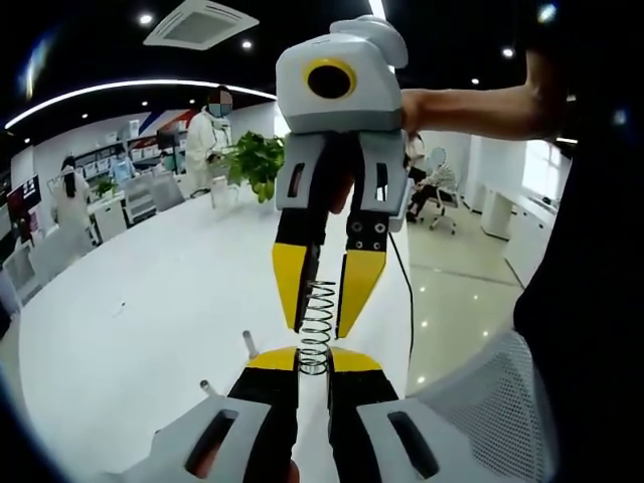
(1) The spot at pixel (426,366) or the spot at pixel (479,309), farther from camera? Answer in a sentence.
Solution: The more distant is the spot at pixel (479,309).
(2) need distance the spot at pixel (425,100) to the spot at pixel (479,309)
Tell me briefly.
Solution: ~6.2 feet
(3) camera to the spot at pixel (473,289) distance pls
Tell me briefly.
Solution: Looks like 5.3 feet.
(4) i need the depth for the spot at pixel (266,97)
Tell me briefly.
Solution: Roughly 15.7 feet from the viewpoint.
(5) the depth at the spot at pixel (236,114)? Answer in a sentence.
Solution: The spot at pixel (236,114) sits about 16.6 feet away.
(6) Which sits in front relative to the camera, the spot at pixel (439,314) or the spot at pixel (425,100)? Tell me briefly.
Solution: the spot at pixel (425,100)
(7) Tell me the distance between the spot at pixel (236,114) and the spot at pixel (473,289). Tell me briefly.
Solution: 22.4 feet or so.
